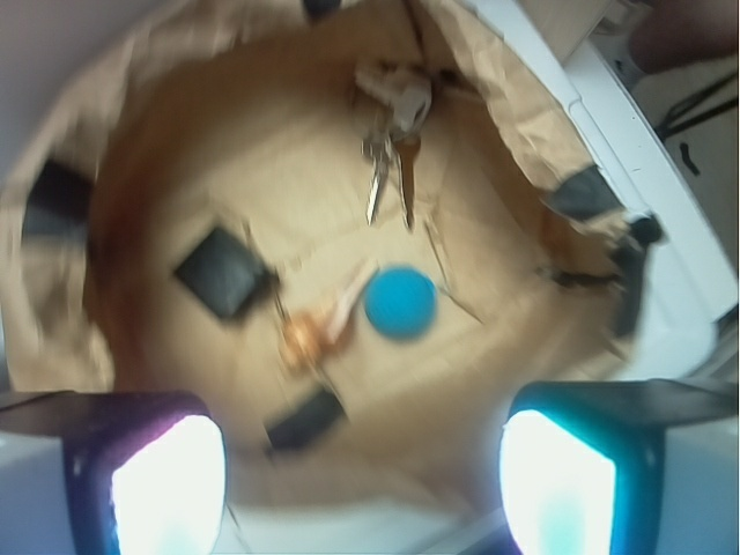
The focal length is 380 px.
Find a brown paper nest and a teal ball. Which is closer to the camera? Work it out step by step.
Brown paper nest: pixel (152, 104), depth: about 18.5 cm
Teal ball: pixel (400, 304), depth: about 21.1 cm
Comparison: 18.5 < 21.1
Closer to the camera: brown paper nest
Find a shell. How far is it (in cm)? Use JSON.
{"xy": [323, 325], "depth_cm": 22.6}
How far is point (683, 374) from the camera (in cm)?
22.0
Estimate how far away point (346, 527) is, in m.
0.22
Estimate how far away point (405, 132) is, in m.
0.24
